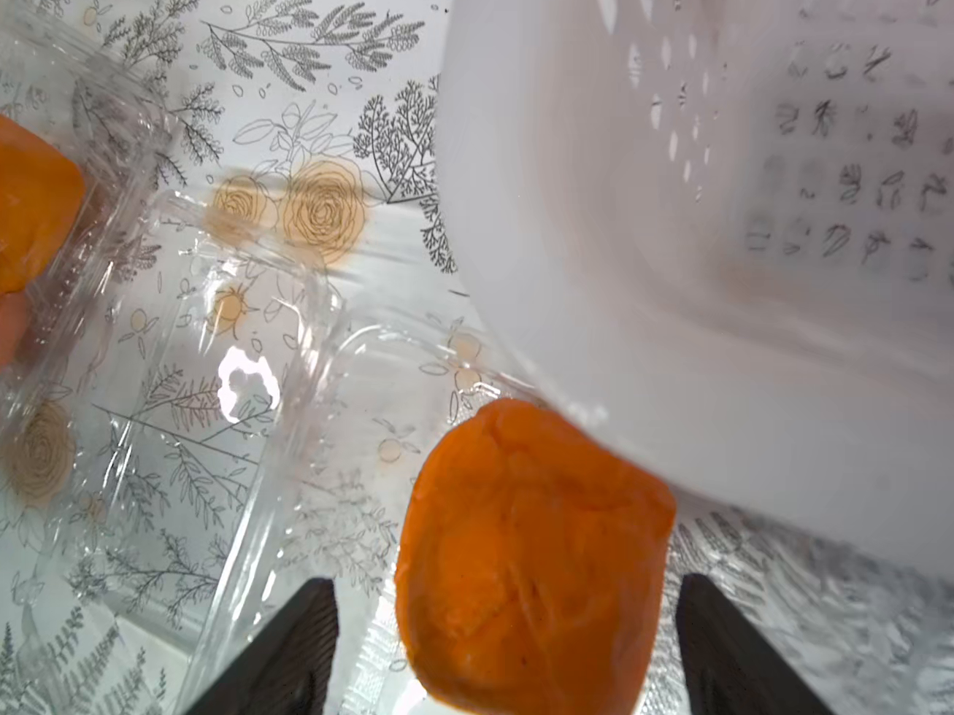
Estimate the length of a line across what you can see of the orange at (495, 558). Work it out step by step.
Real size ≈ 5.9 cm
Edges: (402, 534), (659, 601)
Size in the image = √((659 - 402)² + (601 - 534)²) = 266 px
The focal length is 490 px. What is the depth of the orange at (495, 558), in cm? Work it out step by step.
Distance from the camera = focal length × real size / size in the image = 490 × 5.9 / 266 = 10.9 cm
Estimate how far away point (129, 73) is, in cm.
23.1
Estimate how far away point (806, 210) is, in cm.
14.0
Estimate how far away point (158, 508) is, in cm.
20.1
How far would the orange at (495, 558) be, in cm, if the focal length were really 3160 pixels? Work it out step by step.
Distance from the camera = focal length × real size / size in the image = 3160 × 5.9 / 266 = 70.1 cm
